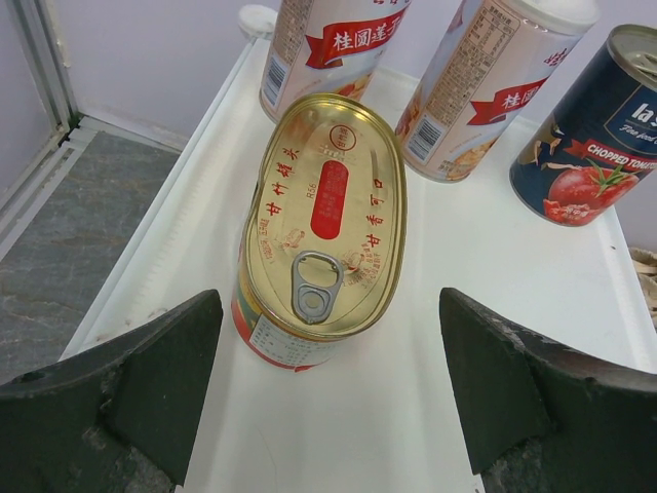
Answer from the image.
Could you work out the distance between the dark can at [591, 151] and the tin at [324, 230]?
179 mm.
